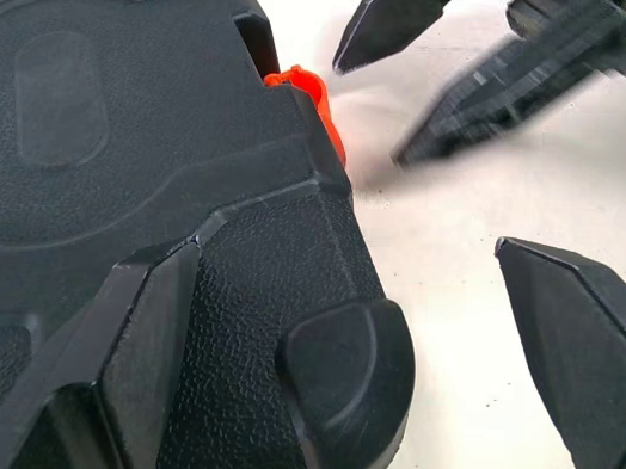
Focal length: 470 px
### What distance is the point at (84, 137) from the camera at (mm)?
Approx. 124 mm.

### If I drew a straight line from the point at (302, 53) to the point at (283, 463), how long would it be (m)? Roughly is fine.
Approx. 0.19 m.

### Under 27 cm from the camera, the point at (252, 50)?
Yes.

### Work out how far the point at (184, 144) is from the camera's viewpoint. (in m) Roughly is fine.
Approx. 0.12 m.

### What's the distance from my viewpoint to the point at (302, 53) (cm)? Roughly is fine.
Approx. 22 cm.

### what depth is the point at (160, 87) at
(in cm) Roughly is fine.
Approx. 13 cm.

